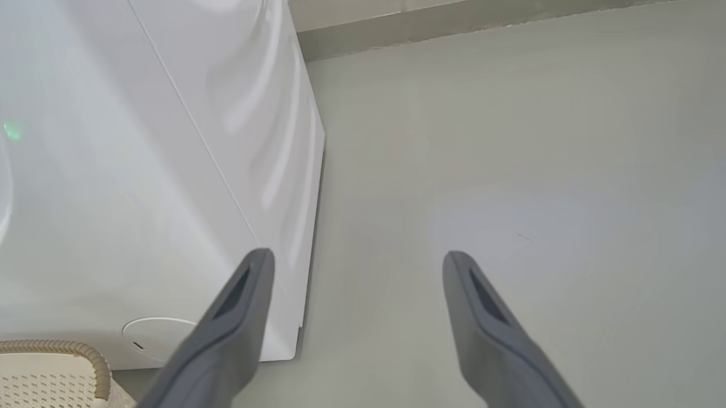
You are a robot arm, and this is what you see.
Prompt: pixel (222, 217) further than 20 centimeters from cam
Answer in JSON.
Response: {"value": true}

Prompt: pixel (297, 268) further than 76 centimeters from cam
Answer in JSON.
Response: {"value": false}

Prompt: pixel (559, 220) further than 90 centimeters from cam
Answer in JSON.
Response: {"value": false}

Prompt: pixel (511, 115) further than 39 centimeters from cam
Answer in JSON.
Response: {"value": true}

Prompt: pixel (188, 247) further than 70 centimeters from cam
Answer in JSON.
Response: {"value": false}

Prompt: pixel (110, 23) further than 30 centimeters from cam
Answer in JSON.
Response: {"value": false}

